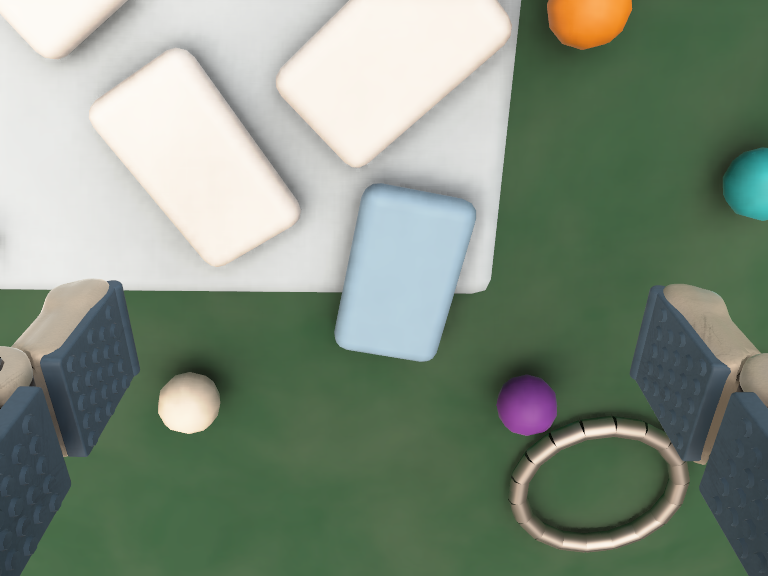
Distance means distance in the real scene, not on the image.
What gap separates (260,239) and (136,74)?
0.155 ft

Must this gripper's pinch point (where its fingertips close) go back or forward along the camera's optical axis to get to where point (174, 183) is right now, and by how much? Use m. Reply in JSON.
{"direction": "forward", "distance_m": 0.020}

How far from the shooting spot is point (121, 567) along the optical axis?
24.4 cm

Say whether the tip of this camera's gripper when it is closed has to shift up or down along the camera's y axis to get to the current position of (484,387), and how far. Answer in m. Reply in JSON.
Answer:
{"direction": "down", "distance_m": 0.023}

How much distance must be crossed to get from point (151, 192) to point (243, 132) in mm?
27

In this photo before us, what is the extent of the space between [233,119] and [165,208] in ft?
0.094

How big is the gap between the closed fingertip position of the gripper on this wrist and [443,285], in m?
0.039

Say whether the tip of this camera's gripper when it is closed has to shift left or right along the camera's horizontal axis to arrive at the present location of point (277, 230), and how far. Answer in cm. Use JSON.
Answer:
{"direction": "left", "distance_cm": 2.7}

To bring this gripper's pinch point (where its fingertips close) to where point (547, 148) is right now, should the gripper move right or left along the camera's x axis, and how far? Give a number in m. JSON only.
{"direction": "right", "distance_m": 0.041}

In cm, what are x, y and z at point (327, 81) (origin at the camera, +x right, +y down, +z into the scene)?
(-1.3, -4.6, 14.8)

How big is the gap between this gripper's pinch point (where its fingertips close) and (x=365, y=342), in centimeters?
4.4

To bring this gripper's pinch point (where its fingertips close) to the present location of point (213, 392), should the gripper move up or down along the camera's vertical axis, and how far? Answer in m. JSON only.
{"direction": "down", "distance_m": 0.022}

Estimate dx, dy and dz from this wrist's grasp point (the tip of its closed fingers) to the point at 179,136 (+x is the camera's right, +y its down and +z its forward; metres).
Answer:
(-0.048, -0.043, 0.014)

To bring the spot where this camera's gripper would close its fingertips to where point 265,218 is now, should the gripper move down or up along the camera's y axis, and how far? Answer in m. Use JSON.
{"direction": "up", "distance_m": 0.025}

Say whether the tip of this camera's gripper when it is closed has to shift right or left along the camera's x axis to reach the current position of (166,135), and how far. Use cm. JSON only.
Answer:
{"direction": "left", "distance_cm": 5.1}

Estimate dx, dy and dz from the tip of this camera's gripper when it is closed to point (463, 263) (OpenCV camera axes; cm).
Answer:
(2.1, -1.5, 4.1)

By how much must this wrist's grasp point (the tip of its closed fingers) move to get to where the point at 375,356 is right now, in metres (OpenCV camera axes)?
(-0.003, 0.013, 0.059)

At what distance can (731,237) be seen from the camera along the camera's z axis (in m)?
0.180

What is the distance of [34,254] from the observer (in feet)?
0.586

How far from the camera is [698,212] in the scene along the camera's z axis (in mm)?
177
